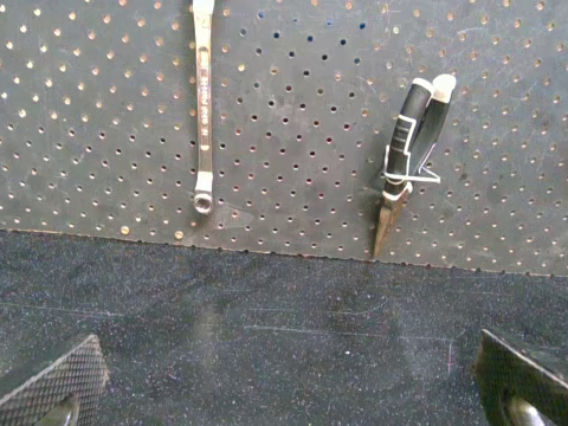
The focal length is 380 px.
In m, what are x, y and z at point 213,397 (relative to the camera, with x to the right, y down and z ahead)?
(-0.045, 0.118, 0.244)

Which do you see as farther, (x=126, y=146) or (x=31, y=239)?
(x=31, y=239)

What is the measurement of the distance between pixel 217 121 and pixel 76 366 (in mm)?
262

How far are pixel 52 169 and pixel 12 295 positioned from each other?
0.113 m

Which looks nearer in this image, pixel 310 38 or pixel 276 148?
pixel 310 38

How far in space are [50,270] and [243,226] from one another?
173 millimetres

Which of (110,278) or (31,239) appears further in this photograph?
(31,239)

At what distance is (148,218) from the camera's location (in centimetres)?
36.5

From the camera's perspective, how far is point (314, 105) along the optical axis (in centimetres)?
31.7

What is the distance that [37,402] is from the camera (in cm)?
7.6

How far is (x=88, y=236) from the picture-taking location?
0.375 m

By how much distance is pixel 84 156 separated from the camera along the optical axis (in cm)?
33.9

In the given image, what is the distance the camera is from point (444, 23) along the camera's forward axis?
11.26 inches

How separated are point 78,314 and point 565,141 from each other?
0.421 m

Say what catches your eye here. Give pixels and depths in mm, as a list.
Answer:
- silver combination wrench [201,107]: 313 mm

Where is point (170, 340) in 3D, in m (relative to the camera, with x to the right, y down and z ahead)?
(-0.083, 0.093, 0.279)

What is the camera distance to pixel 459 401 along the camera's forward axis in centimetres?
25.7

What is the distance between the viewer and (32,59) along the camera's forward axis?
303mm
